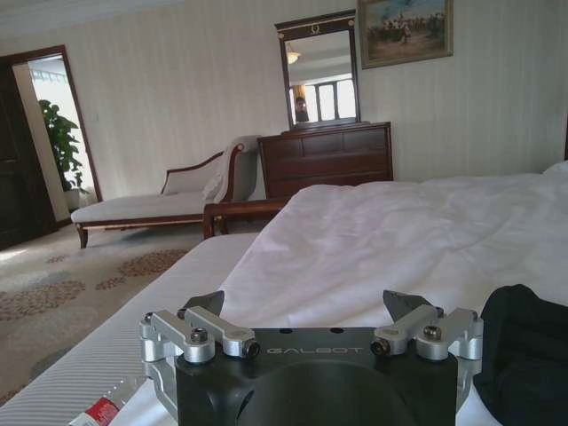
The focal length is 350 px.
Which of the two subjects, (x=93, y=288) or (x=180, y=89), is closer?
(x=93, y=288)

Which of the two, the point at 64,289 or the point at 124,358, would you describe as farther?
the point at 64,289

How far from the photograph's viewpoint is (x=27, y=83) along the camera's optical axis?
406.7 cm

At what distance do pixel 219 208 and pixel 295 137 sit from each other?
59.61 inches

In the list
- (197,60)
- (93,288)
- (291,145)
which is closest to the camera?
(93,288)

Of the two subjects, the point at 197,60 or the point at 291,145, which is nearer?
the point at 291,145

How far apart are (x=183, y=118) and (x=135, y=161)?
76.5 cm

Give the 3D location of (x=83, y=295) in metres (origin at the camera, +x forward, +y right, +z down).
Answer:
(2.305, -1.337, 0.513)

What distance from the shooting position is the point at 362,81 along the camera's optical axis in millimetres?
3290

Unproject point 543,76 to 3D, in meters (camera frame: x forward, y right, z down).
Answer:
(3.028, 2.253, -1.232)

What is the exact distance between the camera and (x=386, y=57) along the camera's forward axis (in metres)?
3.194

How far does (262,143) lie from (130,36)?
1.878 m

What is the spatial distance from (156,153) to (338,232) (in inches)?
131.89

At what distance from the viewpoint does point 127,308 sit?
105.8 centimetres

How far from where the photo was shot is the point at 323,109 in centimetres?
339.0

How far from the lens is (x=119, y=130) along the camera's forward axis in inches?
150.99

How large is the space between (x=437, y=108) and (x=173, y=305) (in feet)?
10.144

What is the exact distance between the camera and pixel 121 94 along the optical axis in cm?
372.9

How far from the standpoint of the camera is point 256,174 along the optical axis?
344.7 centimetres

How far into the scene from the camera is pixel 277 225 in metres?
1.017

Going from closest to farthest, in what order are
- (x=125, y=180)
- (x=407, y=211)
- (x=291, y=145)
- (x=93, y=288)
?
(x=407, y=211), (x=93, y=288), (x=291, y=145), (x=125, y=180)

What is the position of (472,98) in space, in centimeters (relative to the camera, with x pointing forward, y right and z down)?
(316.6, 170.6, -109.3)

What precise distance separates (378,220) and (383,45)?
2757mm
